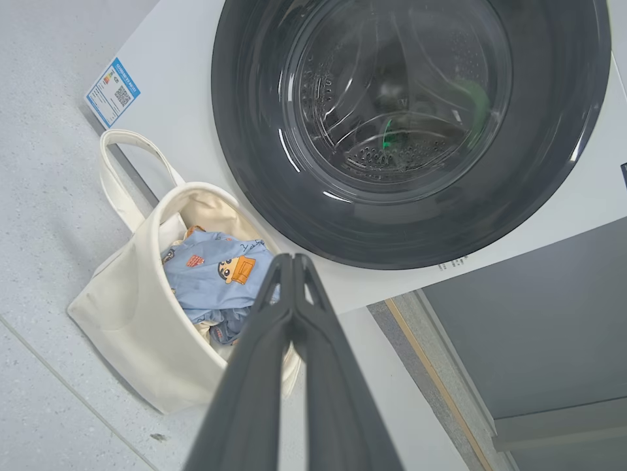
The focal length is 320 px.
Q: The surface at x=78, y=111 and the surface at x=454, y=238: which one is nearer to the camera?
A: The surface at x=454, y=238.
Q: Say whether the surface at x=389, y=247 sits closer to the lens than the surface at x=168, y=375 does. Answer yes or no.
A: No.
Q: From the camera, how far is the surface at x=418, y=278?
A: About 54.2 centimeters.
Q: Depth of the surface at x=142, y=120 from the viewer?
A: About 55.0 centimeters.
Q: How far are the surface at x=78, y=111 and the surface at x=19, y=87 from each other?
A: About 9.6 centimeters.
